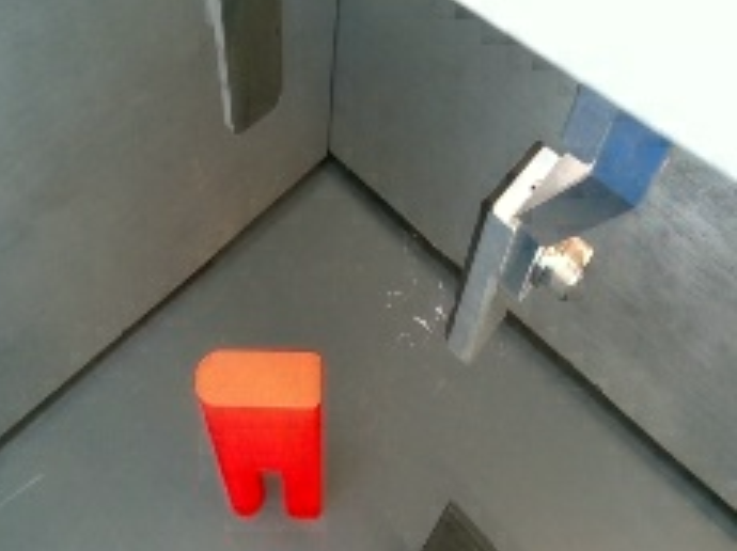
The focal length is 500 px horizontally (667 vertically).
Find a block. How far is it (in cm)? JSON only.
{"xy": [264, 411], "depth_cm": 20.6}
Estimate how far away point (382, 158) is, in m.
0.39
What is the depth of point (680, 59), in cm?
6.3
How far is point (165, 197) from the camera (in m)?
0.34
